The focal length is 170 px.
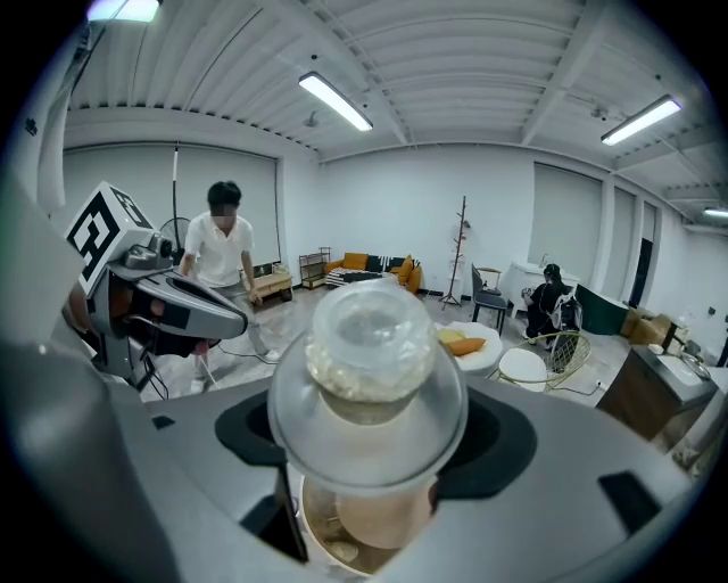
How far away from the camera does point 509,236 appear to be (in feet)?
7.334

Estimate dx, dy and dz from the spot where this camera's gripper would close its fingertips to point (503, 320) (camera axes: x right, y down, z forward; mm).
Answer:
(1530, 299, 1535)

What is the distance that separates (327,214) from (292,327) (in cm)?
256.8

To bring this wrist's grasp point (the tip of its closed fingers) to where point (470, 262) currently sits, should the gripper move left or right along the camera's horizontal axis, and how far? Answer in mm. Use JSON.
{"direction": "right", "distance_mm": 1712}

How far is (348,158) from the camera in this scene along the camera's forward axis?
298.4 centimetres

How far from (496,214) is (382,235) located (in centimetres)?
198.9

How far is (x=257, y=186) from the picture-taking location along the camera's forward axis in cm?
240.6

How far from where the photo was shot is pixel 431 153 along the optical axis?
236.3 cm

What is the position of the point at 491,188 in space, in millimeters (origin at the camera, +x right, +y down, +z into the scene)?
(1950, -1592, 2148)

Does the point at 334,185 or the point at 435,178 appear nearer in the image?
the point at 435,178

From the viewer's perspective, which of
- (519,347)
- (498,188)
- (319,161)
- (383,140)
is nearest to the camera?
(519,347)

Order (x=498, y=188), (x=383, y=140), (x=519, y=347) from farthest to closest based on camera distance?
(x=383, y=140)
(x=498, y=188)
(x=519, y=347)

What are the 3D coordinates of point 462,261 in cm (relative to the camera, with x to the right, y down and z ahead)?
(144.6, -43.1, 244.5)

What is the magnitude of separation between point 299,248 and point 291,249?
190mm

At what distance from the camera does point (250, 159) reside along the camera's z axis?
7.081 ft

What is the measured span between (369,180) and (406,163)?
761 millimetres

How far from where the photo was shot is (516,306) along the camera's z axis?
6.894ft

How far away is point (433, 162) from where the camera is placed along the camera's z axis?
7.874 feet

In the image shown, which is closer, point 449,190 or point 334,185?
point 449,190

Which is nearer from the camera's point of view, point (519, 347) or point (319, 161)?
point (519, 347)

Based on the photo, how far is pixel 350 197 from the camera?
3.205 metres

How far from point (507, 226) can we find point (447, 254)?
1.102m

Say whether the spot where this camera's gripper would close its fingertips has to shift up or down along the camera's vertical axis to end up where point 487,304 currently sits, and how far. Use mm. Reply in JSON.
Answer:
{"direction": "down", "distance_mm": 117}

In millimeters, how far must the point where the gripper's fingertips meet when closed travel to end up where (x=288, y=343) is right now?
1939

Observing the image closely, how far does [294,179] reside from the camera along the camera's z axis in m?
2.793

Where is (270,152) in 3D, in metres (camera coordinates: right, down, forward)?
(-1.667, -2.335, 2.237)

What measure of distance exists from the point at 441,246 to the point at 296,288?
9.505 feet
